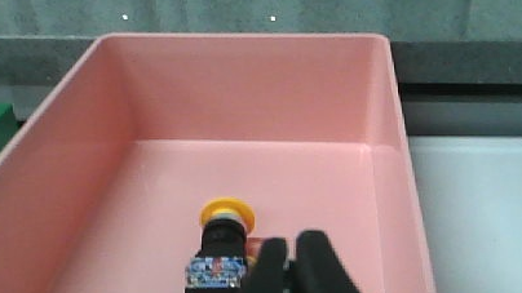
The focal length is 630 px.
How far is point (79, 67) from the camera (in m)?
0.480
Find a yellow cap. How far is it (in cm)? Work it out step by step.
Pixel: (217, 207)
Opposite edges: (204, 209), (253, 217)
Apparent size = √((253 - 204)² + (217 - 209)²) = 50 px
Real size ≈ 3.4 cm
Depth = focal length · real size / apparent size = 630 · 3.4 / 50 = 42.8 cm
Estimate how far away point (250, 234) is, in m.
0.458
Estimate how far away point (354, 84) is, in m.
0.537
